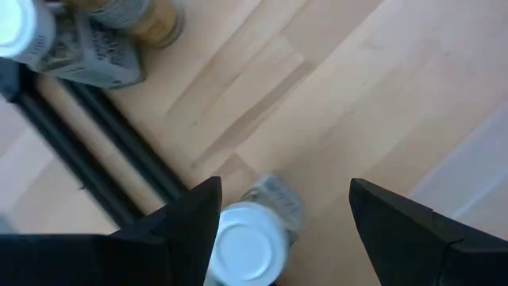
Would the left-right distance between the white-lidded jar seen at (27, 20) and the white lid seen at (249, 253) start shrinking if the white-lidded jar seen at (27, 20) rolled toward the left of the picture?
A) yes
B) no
B
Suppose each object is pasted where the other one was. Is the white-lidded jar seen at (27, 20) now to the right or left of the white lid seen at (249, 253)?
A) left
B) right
B
